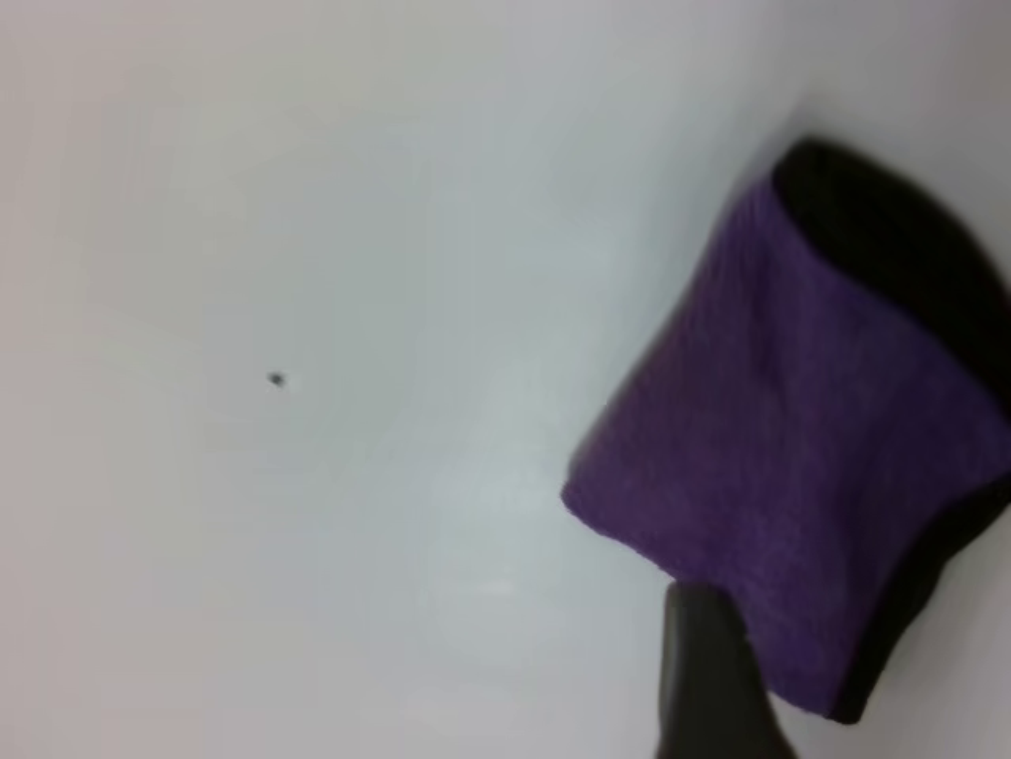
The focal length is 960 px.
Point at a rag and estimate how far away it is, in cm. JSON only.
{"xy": [806, 475], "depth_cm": 26.1}
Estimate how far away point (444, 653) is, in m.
0.313
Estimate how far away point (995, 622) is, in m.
0.282
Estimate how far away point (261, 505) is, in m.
0.301
